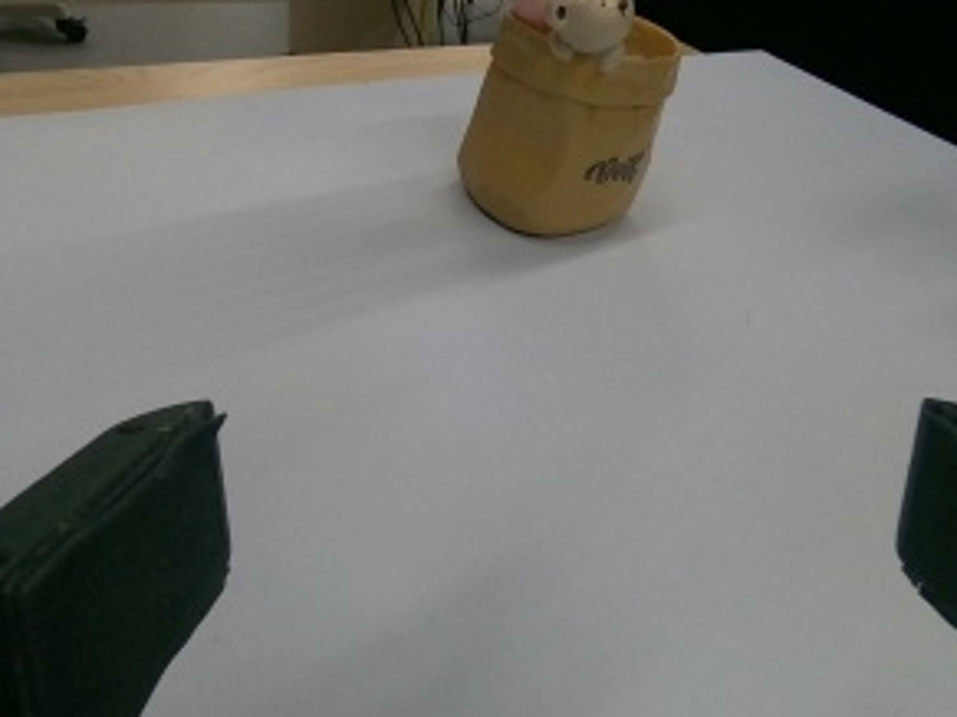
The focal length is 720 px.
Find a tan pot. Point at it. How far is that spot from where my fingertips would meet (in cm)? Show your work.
Where the fingertips would meet: pixel (548, 432), depth ≈ 11.4 cm
Tan pot: pixel (560, 129), depth ≈ 27.7 cm
Forward = object depth − fingertip depth = 27.7 − 11.4 = 16.3 cm
Right of the fingertips ≈ 1.9 cm
Down from the fingertips ≈ -10.7 cm
Total distance = √(forward² + right² + down²) = √(16.3² + 1.9² + (-10.7)²) = 19.6 cm
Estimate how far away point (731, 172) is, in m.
0.407
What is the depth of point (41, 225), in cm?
25.3
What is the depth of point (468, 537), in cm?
19.0
